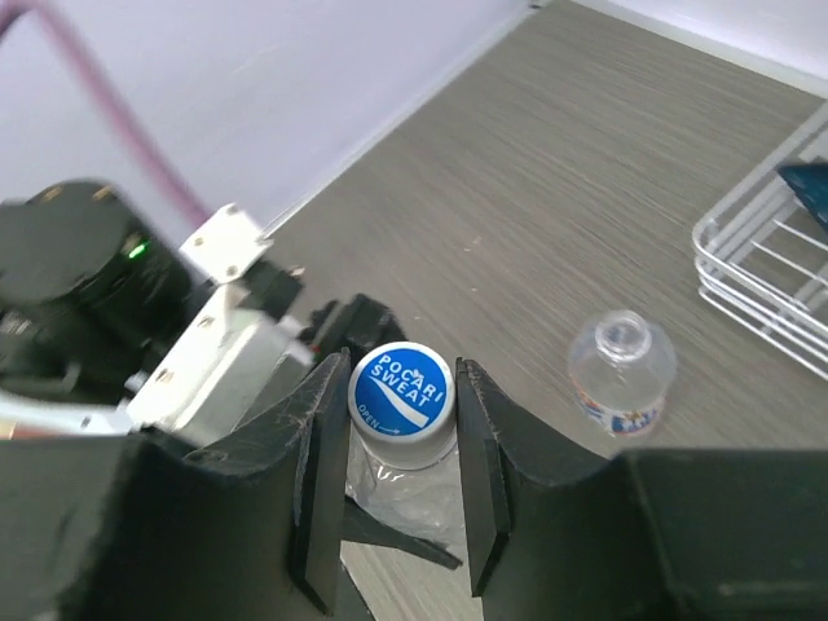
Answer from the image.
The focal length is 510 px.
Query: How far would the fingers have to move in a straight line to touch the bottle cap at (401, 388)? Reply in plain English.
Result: About 0.018 m from the bottle cap at (401, 388).
